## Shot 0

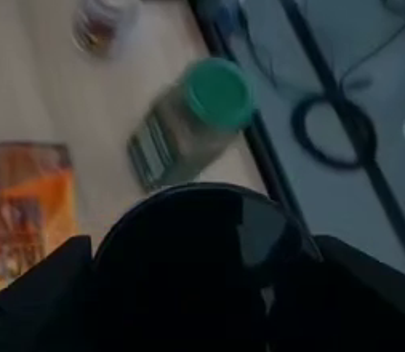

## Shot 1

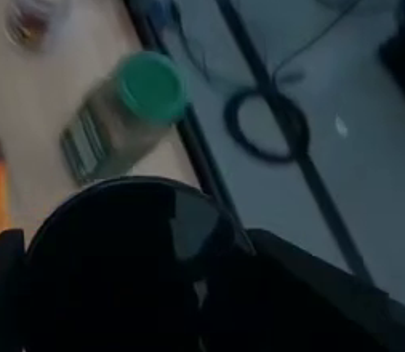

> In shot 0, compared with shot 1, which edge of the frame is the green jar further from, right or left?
left
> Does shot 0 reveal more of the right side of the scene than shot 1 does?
no
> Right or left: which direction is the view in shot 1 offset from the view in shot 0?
right
